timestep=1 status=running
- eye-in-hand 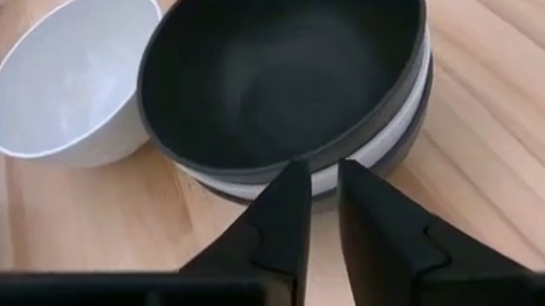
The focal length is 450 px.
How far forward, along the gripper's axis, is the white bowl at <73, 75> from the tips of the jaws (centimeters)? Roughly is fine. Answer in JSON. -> {"value_cm": 26}
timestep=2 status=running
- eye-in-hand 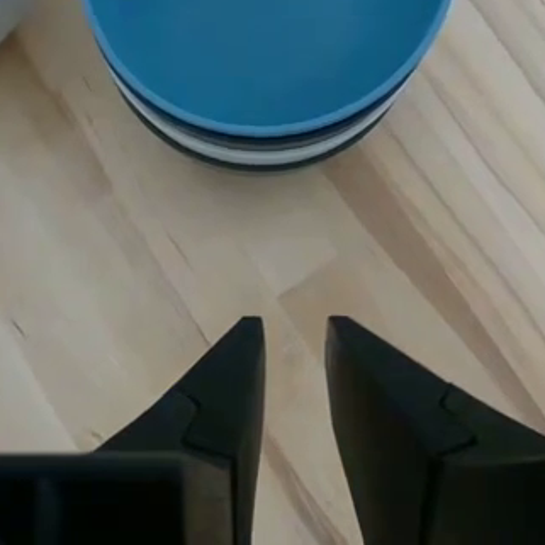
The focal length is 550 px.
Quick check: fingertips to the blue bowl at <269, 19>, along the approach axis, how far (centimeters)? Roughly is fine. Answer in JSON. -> {"value_cm": 19}
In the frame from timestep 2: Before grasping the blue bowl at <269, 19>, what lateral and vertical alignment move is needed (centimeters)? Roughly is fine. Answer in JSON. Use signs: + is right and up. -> {"right_cm": 0, "up_cm": 6}
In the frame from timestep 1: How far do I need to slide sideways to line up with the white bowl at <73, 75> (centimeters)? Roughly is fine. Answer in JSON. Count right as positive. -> {"right_cm": -19}
